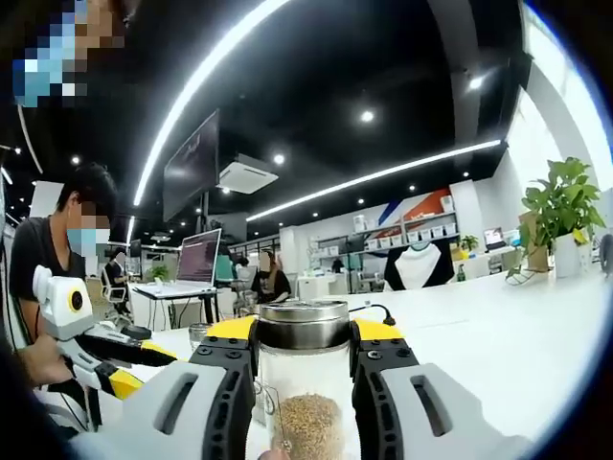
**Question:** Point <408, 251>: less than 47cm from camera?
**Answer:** No

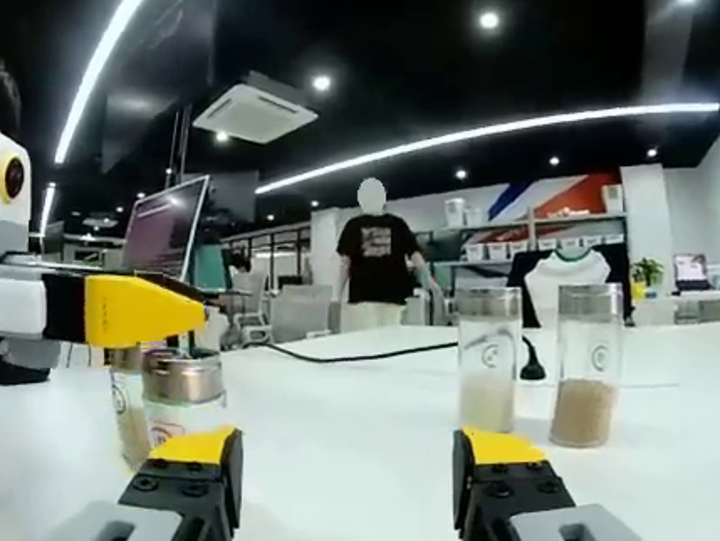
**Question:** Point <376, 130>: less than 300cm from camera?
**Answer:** No

